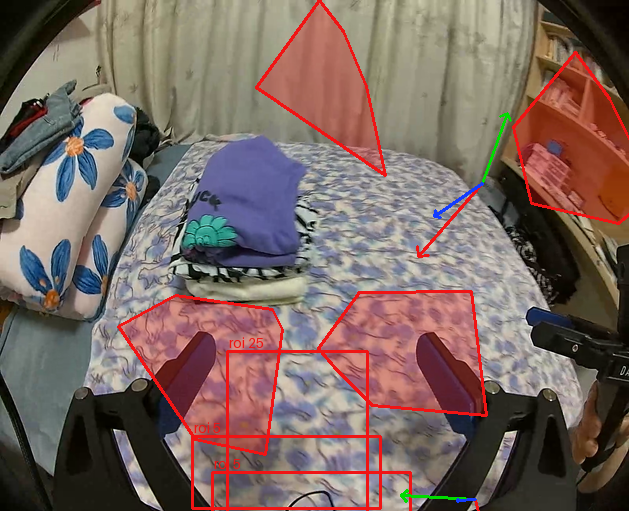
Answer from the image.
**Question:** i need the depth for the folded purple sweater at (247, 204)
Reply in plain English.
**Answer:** The camera is 437 mm from the folded purple sweater at (247, 204).

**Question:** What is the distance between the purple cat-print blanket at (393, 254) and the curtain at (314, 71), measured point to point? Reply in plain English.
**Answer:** Close to 977 mm.

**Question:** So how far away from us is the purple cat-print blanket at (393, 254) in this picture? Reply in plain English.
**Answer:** It's 669 mm away.

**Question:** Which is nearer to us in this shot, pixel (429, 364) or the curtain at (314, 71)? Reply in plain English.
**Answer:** Pixel (429, 364), by the look of it.

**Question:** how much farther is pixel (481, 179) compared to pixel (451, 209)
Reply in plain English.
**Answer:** Around 326 mm deeper.

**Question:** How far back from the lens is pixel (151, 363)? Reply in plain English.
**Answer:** Around 387 mm.

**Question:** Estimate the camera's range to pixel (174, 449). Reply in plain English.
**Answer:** Roughly 284 mm from the viewpoint.

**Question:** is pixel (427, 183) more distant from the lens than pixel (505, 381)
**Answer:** Yes.

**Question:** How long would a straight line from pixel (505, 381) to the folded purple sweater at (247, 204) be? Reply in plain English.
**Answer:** Just about 760 mm.

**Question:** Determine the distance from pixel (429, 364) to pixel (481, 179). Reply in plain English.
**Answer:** They're about 1623 mm apart.

